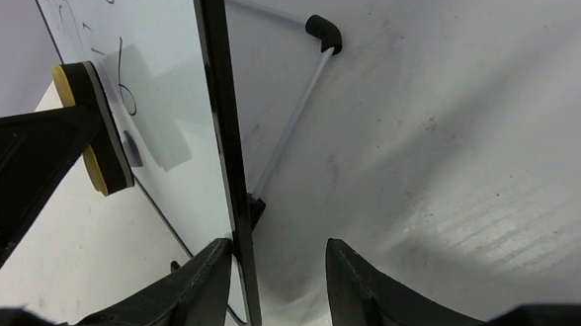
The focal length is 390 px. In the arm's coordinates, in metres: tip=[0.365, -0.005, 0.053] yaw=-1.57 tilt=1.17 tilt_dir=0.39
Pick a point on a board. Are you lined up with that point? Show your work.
Board: at (145, 18)
Spot straight below the gripper: (270, 241)
Error right in the image ≈ -0.003 m
Error up in the image ≈ 0.068 m
Image right, in the arm's axes = (cos(yaw), sin(yaw)) = (cos(-1.57), sin(-1.57)) = (0.001, -1.000)
Image up, in the arm's axes = (-sin(yaw), cos(yaw)) = (1.000, 0.001)
Move = error right · image right + error up · image up = -0.003 · (0.001, -1.000) + 0.068 · (1.000, 0.001) = (0.068, 0.003) m
New position = tip + move = (0.365, -0.005) + (0.068, 0.003) = (0.433, -0.002) m
Distance to move = √(0.068² + 0.003²) = 0.068 m
Lined up (within 0.02 m)? 0.068 ≥ 0.02, so no
